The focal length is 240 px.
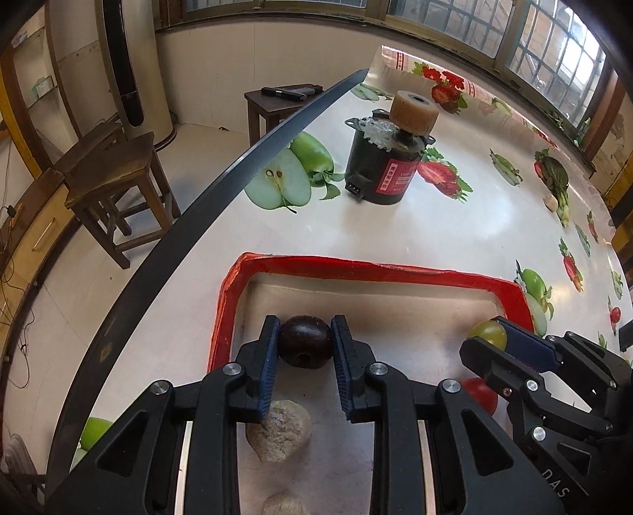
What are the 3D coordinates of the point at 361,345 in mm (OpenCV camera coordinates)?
(24, 35, 95)

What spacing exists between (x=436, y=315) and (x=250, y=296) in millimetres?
121

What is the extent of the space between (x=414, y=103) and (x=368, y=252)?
0.364 ft

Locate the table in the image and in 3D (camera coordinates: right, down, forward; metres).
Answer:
(455, 230), at (0.138, -0.027, 0.191)

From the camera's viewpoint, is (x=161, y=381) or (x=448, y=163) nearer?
(x=161, y=381)

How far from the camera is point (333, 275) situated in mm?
129

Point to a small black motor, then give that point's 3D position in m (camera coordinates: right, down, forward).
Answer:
(386, 159), at (0.059, -0.072, 0.157)

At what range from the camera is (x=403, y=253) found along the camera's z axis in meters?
0.17

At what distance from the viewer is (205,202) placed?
16.1 centimetres

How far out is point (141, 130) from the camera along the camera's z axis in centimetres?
120.2

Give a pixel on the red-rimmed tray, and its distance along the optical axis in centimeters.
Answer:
(356, 266), 12.2 centimeters

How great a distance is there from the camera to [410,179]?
0.18m

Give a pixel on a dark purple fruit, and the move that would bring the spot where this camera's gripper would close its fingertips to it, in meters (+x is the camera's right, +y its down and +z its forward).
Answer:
(306, 346), offset (0.001, 0.004, -0.025)

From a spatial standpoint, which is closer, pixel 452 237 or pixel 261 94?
pixel 452 237

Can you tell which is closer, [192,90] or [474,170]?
[474,170]

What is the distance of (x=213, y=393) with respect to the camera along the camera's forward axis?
0.06 metres

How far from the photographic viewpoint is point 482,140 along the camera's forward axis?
1.020ft

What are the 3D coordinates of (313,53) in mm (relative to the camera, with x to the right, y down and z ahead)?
(49, -1031, 897)

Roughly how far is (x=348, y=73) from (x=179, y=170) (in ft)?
3.67

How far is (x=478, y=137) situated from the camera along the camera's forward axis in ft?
1.03
